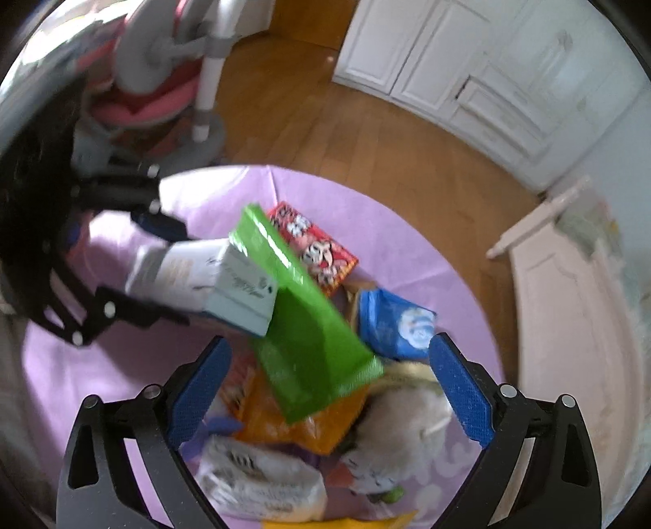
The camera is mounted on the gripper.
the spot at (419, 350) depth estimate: 20.0 cm.
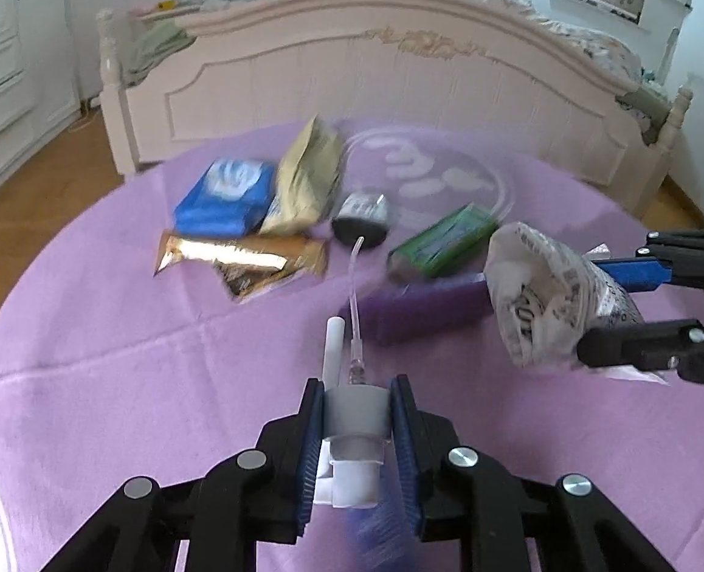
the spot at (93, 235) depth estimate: 21.9 cm.
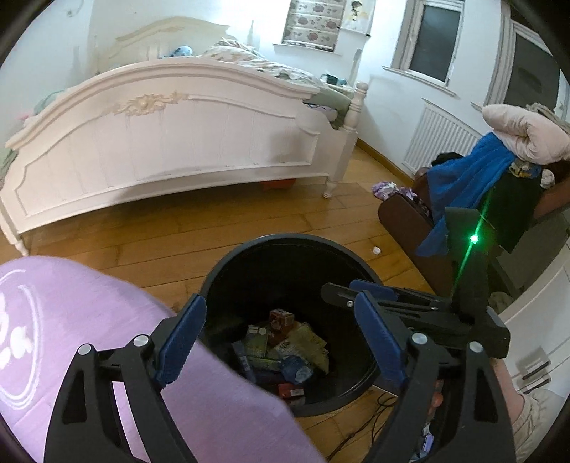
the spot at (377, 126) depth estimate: 182.1 cm.
